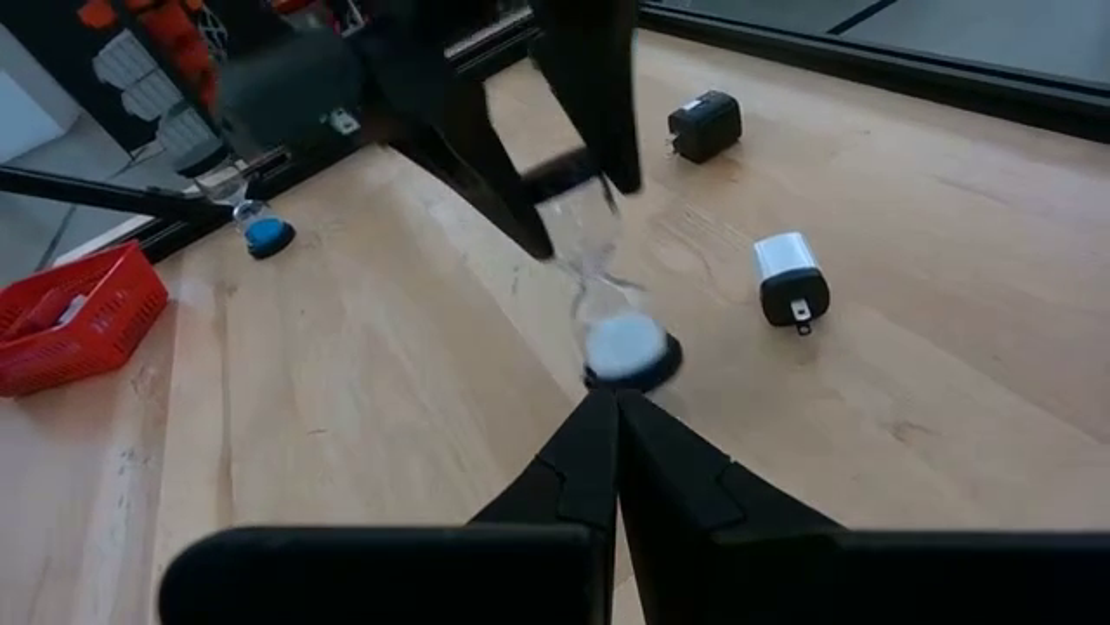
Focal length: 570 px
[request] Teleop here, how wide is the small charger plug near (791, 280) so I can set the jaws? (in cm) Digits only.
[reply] 2.8
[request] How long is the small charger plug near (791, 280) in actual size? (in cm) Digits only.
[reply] 4.9
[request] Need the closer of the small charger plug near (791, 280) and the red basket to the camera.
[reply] small charger plug
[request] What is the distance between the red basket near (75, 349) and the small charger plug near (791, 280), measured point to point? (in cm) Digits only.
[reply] 52.8
